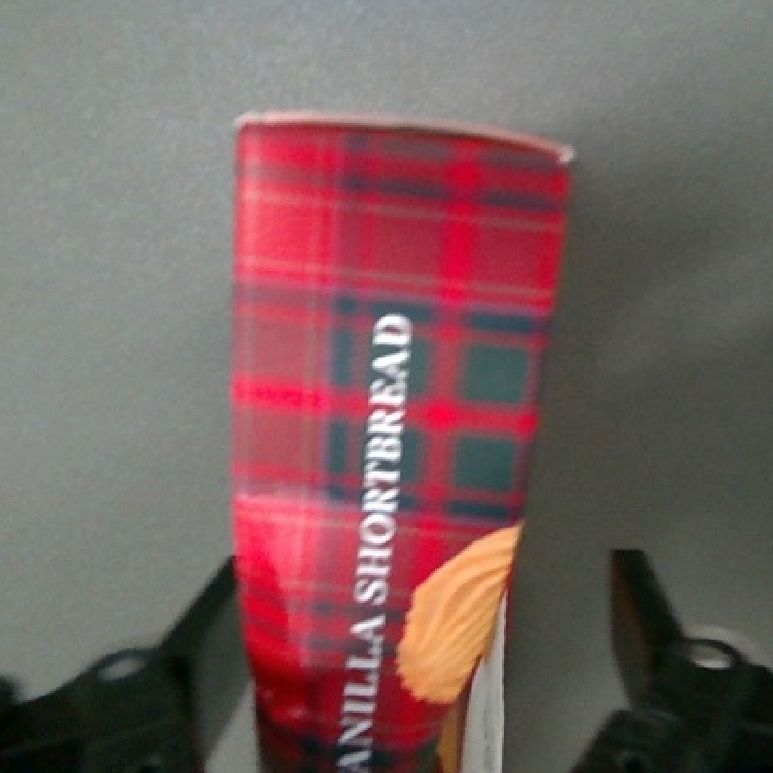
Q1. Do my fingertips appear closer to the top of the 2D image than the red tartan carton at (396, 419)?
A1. No

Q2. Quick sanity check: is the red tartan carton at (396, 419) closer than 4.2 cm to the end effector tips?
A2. No

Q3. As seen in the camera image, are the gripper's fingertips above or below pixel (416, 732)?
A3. Above

